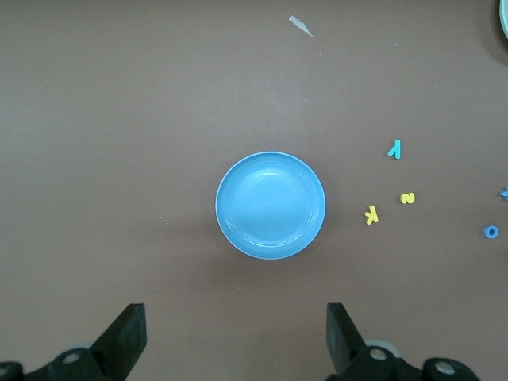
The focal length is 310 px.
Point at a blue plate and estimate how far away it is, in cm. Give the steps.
Location: (271, 204)
Edge pixels: (216, 205), (325, 205)
Size in the image = 325 - 216 = 109 px
Physical size ≈ 19.5 cm
Depth = focal length * physical size / size in the image = 310 * 19.5 / 109 = 55.5 cm
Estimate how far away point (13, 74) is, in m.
0.552
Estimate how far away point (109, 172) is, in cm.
57.3
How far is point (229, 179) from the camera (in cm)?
55.6
